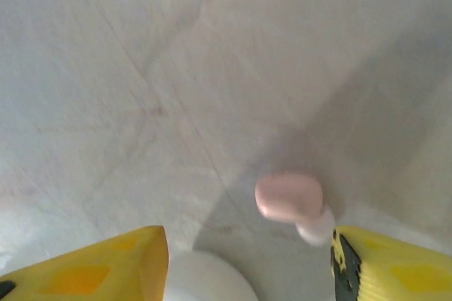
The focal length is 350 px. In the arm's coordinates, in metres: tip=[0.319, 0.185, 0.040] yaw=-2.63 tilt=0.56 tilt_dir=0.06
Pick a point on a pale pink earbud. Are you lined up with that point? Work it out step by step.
Pale pink earbud: pixel (287, 196)
Going straight down, the gripper lands at: (285, 204)
Offset right in the picture ~ -0.001 m
Offset up in the picture ~ 0.002 m
Picture right, in the arm's axes = (cos(yaw), sin(yaw)) = (cos(-2.63), sin(-2.63)) = (-0.872, -0.490)
Picture up, in the arm's axes = (-sin(yaw), cos(yaw)) = (0.490, -0.872)
Move = offset right * picture right + offset up * picture up = -0.001 * (-0.872, -0.490) + 0.002 * (0.490, -0.872) = (0.002, -0.001) m
Target = tip + move = (0.319, 0.185) + (0.002, -0.001) = (0.321, 0.184) m
Length of the move = sqrt(0.002**2 + (-0.001)**2) = 0.002 m
Lined up (within 0.02 m)? 0.002 < 0.02, so yes
